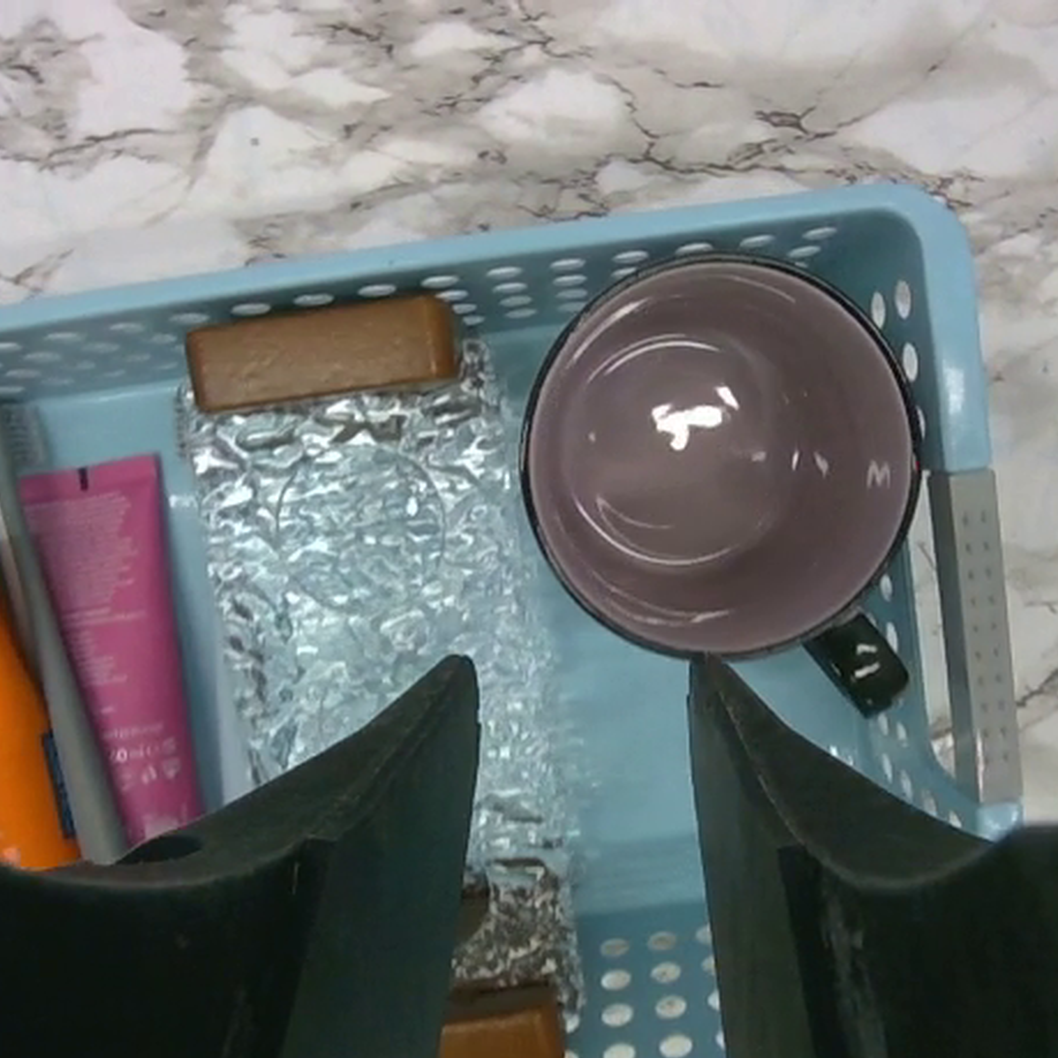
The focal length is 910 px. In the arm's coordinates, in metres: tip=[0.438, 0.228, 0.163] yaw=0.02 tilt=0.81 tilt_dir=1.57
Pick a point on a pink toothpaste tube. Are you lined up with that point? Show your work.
Pink toothpaste tube: at (95, 517)
Where the gripper would land, going straight down: (589, 633)
Gap right in the image ≈ -0.151 m
Gap up in the image ≈ 0.027 m
Image right, in the arm's axes = (cos(yaw), sin(yaw)) = (cos(0.02), sin(0.02)) = (1.000, 0.020)
Image up, in the arm's axes = (-sin(yaw), cos(yaw)) = (-0.020, 1.000)
Move = gap right × image right + gap up × image up = -0.151 × (1.000, 0.020) + 0.027 × (-0.020, 1.000) = (-0.152, 0.024) m
Goal = tip + move = (0.438, 0.228) + (-0.152, 0.024) = (0.286, 0.252) m
Length of the move = √((-0.152)² + 0.024²) = 0.154 m
Lined up (within 0.02 m)? 0.154 ≥ 0.02, so no
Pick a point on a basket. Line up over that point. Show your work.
Basket: at (95, 358)
Where the gripper would land, going straight down: (589, 633)
Gap right in the image ≈ -0.130 m
Gap up in the image ≈ 0.069 m
Image right, in the arm's axes = (cos(yaw), sin(yaw)) = (cos(0.02), sin(0.02)) = (1.000, 0.020)
Image up, in the arm's axes = (-sin(yaw), cos(yaw)) = (-0.020, 1.000)
Move = gap right × image right + gap up × image up = -0.130 × (1.000, 0.020) + 0.069 × (-0.020, 1.000) = (-0.131, 0.066) m
Goal = tip + move = (0.438, 0.228) + (-0.131, 0.066) = (0.307, 0.294) m
Length of the move = √((-0.131)² + 0.066²) = 0.147 m
Lined up before the move (within 0.02 m)? 0.147 ≥ 0.02, so no
